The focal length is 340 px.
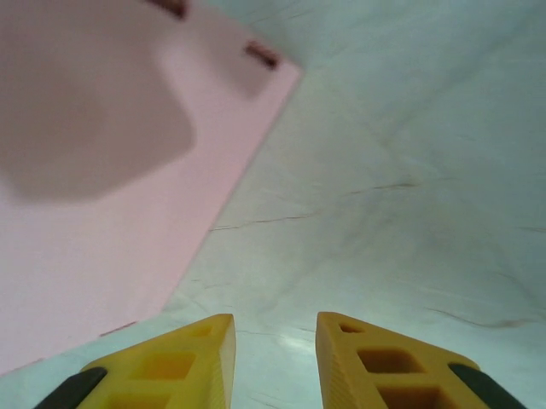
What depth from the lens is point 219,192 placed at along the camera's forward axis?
15.2 centimetres

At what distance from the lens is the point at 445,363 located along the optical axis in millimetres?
63

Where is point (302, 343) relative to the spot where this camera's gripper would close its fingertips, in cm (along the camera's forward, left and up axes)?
(5.2, -1.3, -2.5)

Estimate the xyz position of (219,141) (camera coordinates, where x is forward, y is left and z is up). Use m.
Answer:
(0.125, 0.018, 0.024)

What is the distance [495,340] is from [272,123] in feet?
0.373

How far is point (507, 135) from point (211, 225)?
4.94 inches

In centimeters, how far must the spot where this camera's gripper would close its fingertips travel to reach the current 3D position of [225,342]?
1.9

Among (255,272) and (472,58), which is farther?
(255,272)

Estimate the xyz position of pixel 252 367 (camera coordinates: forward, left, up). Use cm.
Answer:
(15.9, 0.8, -7.7)

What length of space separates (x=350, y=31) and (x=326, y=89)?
2.3cm

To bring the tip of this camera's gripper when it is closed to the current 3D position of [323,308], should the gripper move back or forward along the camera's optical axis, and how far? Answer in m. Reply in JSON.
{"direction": "forward", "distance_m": 0.045}

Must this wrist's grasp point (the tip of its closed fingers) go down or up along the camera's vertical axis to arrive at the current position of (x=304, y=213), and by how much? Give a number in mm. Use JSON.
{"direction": "up", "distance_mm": 32}

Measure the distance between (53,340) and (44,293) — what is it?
0.034m

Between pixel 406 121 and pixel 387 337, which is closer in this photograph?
pixel 387 337

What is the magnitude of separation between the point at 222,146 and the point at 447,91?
0.081 m

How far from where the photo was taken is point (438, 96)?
4.42 inches

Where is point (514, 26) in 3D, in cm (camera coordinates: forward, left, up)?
(10.1, -7.4, 5.4)

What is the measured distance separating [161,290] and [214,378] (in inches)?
4.59

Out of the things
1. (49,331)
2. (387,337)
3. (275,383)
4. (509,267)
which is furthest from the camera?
(275,383)

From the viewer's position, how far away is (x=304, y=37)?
5.38 inches

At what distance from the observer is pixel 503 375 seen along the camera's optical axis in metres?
0.106

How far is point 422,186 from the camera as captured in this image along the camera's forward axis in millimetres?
116

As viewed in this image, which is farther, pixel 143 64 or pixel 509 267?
pixel 509 267

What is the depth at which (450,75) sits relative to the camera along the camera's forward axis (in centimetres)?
11.0

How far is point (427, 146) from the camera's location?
0.376ft

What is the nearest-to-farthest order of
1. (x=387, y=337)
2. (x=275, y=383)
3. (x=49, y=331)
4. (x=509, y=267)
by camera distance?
(x=387, y=337) → (x=509, y=267) → (x=49, y=331) → (x=275, y=383)

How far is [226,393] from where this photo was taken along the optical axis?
0.264 feet
